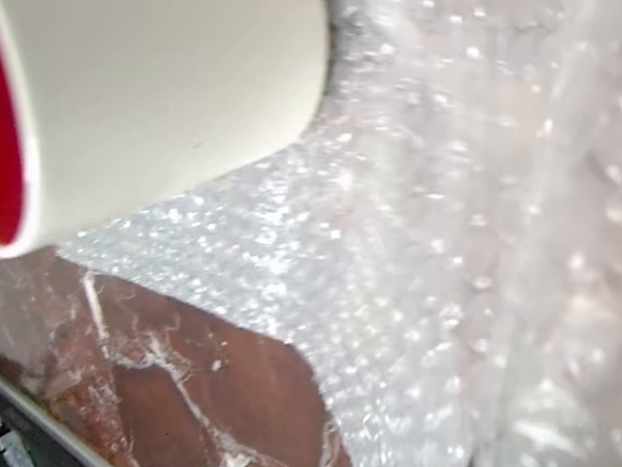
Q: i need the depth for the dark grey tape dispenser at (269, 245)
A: Not in view
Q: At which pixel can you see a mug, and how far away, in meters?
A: (135, 28), 0.15 meters
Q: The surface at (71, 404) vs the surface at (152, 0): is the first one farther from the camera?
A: Yes
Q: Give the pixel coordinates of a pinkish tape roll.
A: Pinkish tape roll not found
